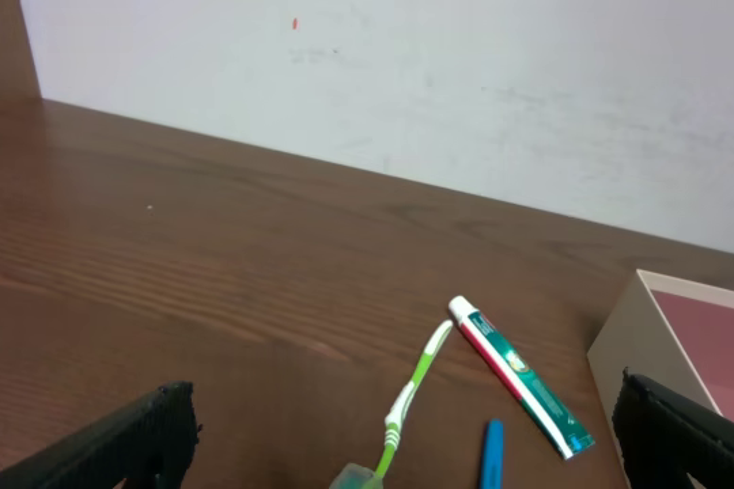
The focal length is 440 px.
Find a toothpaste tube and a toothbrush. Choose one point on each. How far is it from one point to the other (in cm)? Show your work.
Toothpaste tube: at (562, 427), depth: about 29.3 cm
Toothbrush: at (396, 419), depth: about 27.7 cm
Offset in the image plane: about 11.1 cm
Depth offset = 29.3 - 27.7 = 1.6 cm
Total distance = sqrt(offset in the image plane^2 + depth offset^2) = sqrt(11.1^2 + 1.6^2) = 11.2 cm
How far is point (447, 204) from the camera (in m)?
0.58
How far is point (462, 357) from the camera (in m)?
0.34
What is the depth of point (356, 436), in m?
0.27
